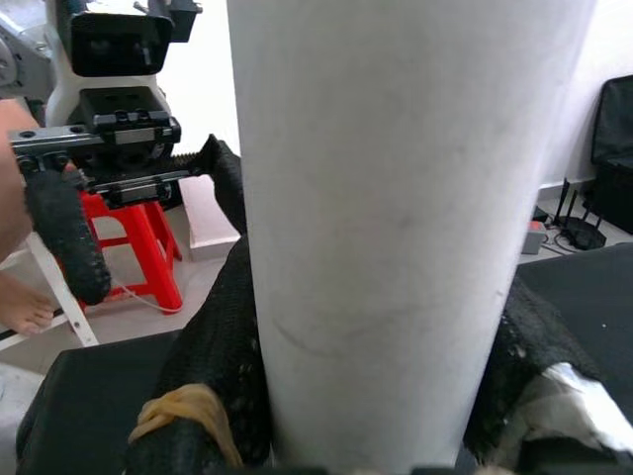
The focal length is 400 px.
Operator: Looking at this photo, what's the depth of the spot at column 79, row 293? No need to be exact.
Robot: 14 cm
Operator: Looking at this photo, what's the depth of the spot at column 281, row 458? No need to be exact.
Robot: 7 cm
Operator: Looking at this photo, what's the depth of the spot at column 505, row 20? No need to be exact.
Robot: 4 cm
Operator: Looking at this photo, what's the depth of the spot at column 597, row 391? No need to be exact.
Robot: 6 cm
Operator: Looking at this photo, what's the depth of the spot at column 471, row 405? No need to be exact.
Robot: 6 cm
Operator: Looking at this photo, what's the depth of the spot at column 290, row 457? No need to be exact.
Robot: 6 cm
